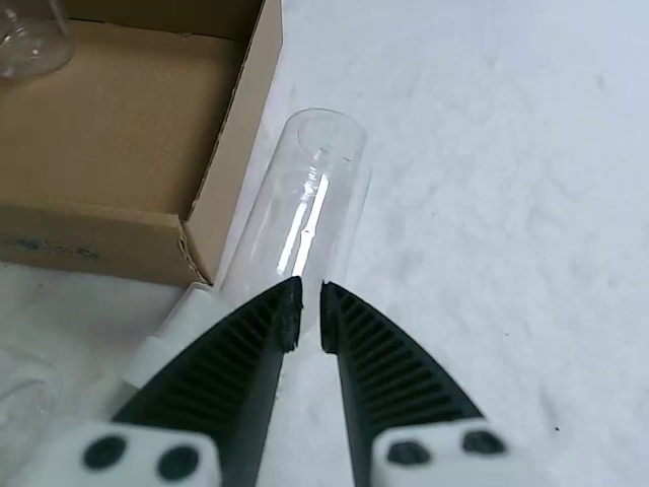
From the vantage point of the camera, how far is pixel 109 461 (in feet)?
0.224

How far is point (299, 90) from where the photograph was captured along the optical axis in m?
0.234

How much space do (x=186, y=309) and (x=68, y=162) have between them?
0.101 meters

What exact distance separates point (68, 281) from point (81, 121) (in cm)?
8.3

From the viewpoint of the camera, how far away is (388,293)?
0.607 ft

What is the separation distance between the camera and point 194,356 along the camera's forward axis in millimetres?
99

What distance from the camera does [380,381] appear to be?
0.095m

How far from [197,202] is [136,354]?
0.187 feet

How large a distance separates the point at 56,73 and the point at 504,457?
26.2 centimetres

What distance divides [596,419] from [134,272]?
18.0cm

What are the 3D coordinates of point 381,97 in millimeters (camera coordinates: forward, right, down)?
(234, 23, -75)

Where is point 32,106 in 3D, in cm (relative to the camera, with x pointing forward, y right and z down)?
(22.2, -14.7, -6.7)

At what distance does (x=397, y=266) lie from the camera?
191mm

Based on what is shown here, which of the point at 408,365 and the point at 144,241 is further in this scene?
the point at 144,241

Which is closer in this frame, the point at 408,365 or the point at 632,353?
the point at 408,365

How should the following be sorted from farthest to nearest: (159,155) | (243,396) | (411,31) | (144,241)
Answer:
(411,31) > (159,155) > (144,241) > (243,396)

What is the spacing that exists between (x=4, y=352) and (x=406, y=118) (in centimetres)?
19.8

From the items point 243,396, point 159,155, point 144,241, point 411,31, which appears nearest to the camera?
point 243,396

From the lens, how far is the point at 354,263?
7.51 inches

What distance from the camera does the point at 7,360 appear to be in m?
0.168

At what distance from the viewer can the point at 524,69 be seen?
247 mm

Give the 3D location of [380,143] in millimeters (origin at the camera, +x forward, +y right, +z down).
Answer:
(220, 21, -48)
